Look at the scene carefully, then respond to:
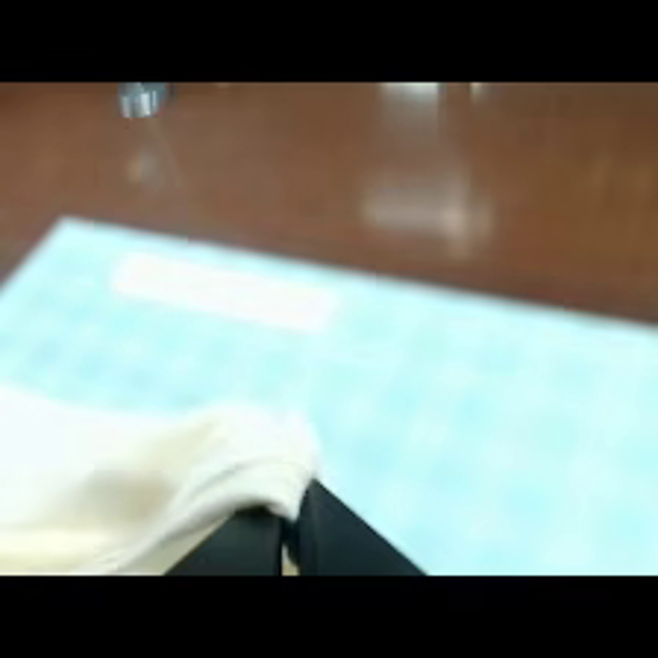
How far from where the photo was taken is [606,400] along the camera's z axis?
64.0cm

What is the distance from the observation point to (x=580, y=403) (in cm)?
64.5

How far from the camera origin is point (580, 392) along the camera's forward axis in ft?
2.138

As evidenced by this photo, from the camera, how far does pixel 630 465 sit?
1.974ft

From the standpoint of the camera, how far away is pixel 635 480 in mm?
594

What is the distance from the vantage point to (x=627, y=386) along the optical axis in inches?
25.26

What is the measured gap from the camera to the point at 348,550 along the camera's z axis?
0.144 m

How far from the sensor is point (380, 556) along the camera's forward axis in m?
0.140

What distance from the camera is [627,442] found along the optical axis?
613 mm
